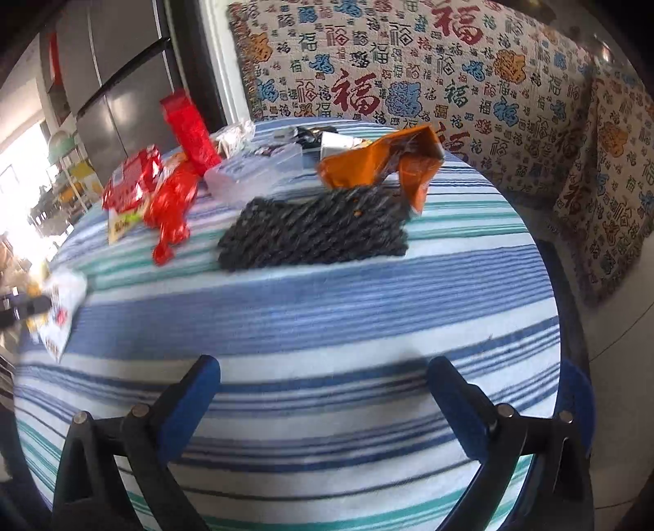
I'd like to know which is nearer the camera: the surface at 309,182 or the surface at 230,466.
the surface at 230,466
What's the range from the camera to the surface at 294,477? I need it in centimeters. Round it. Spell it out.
nine centimetres
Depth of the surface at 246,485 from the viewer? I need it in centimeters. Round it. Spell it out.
eight centimetres
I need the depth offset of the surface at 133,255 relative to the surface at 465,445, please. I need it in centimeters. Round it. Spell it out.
thirteen centimetres
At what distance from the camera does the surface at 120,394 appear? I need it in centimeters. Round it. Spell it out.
eleven centimetres
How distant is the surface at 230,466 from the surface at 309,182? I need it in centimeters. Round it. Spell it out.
twenty-four centimetres
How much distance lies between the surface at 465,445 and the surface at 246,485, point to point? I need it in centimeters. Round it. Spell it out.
nine centimetres
